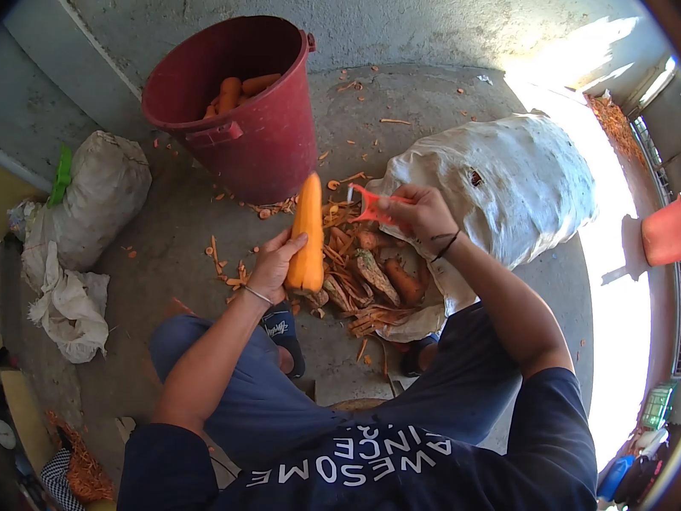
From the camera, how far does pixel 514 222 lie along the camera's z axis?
568 millimetres

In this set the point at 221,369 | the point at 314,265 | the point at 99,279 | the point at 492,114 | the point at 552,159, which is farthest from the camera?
the point at 492,114

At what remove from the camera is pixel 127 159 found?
2.178ft

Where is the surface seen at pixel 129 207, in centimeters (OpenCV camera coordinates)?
(-79.8, -18.9, 74.4)

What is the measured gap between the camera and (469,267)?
34.6cm

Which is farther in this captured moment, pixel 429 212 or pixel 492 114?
pixel 492 114

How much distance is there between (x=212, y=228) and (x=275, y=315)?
1.327 feet

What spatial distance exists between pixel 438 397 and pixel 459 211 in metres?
0.47

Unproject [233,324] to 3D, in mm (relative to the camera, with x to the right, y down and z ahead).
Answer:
(-153, 100, 345)

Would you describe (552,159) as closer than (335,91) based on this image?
Yes

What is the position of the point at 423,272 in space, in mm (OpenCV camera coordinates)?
(268, 54, 819)

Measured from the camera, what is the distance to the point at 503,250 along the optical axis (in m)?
0.60

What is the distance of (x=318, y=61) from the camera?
0.95 metres

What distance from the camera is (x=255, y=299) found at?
374mm

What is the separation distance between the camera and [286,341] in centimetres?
74.5

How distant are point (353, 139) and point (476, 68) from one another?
3.116 feet

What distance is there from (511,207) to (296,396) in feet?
2.17

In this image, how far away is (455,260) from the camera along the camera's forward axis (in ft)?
1.17

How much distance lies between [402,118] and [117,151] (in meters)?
1.09

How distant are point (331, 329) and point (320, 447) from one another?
54.2cm

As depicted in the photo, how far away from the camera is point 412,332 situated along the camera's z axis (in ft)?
2.45

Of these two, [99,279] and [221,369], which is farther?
[99,279]

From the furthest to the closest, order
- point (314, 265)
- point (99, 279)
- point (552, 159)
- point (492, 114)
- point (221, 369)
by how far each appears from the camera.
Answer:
point (492, 114), point (99, 279), point (552, 159), point (314, 265), point (221, 369)
